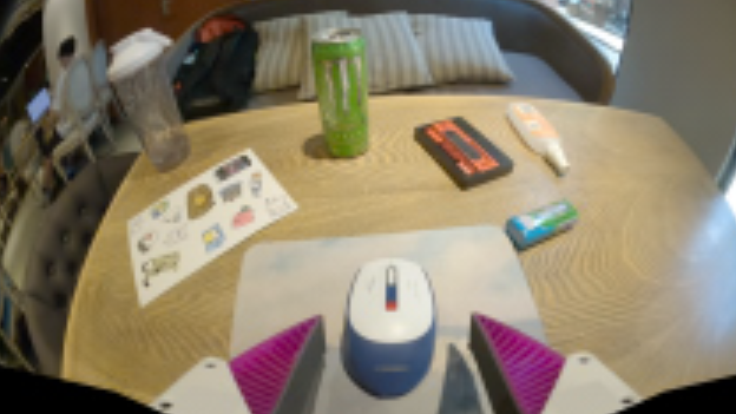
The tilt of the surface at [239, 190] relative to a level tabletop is 1°.
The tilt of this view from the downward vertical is 44°.
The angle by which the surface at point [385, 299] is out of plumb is 83°.
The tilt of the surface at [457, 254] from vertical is 88°.
